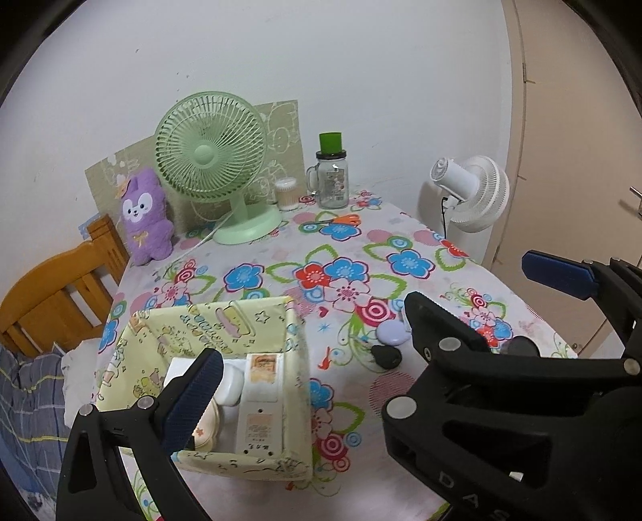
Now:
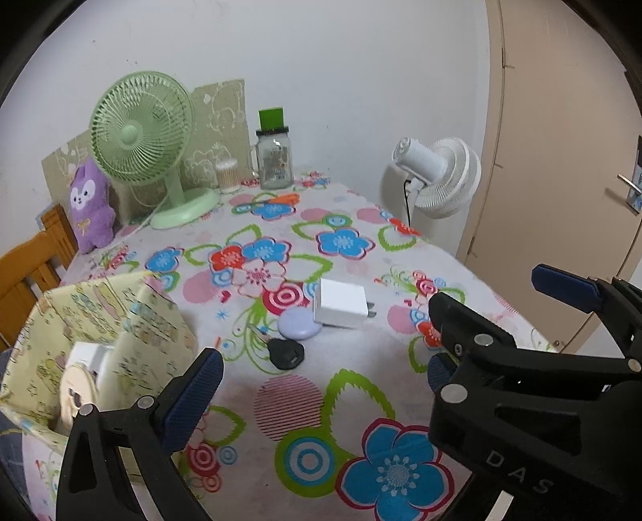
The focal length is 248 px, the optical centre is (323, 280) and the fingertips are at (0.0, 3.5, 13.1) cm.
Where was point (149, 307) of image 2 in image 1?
[299, 329]
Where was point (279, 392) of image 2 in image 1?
[387, 386]
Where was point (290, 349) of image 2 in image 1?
[390, 353]
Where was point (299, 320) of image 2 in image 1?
[393, 330]
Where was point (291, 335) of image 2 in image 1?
[388, 342]
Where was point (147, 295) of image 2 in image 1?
[295, 318]
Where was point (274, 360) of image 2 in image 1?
[379, 362]
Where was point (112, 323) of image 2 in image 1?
[230, 340]
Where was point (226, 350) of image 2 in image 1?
[337, 356]
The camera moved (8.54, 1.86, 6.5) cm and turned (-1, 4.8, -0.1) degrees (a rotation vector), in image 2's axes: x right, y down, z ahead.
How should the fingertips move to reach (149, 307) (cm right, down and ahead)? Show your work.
In image 1: (299, 329)
Lens distortion: too large to triangulate
Estimated depth ≈ 14.5 cm
Right of the camera ≈ -12.5 cm
Down from the camera ≈ 2.0 cm
From the fingertips = (right, down, depth) - fingertips = (-12.5, 2.0, 14.5) - (0.0, 3.5, 13.1) = (-12.5, -1.5, 1.4) cm
Between the fingers? no
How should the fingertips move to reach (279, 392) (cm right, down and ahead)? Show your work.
In image 1: (387, 386)
Lens distortion: too large to triangulate
Estimated depth ≈ 18.8 cm
Right of the camera ≈ -3.6 cm
Down from the camera ≈ 9.3 cm
From the fingertips = (right, down, depth) - fingertips = (-3.6, 9.3, 18.8) - (0.0, 3.5, 13.1) = (-3.6, 5.8, 5.7) cm
Between the fingers? no
